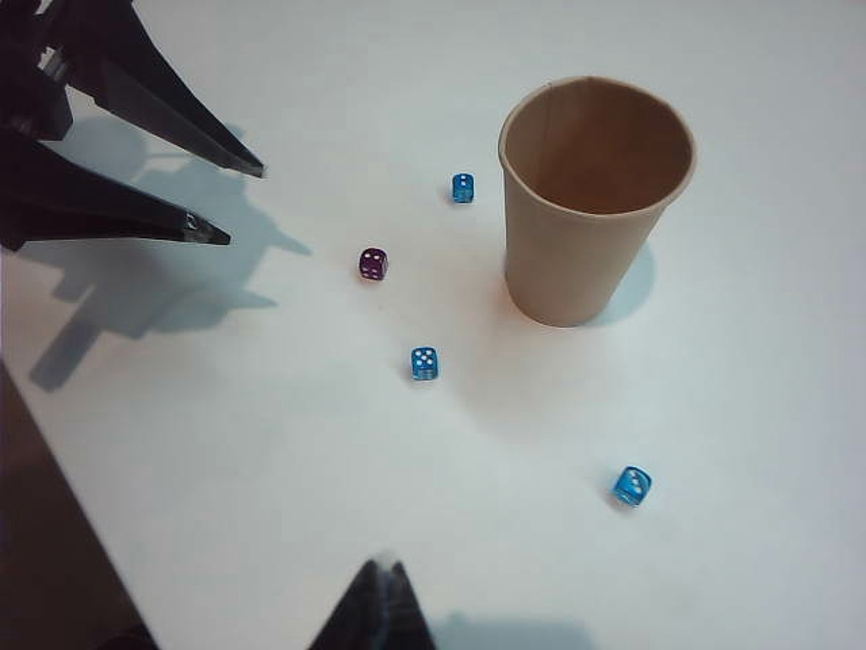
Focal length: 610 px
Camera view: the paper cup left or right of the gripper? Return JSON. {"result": "right"}
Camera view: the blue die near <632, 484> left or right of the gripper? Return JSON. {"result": "right"}
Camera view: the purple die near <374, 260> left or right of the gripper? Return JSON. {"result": "left"}
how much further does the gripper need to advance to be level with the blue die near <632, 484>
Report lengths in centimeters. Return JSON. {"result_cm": 11.9}
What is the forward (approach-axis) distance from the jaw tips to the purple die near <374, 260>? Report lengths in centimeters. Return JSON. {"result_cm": 21.8}
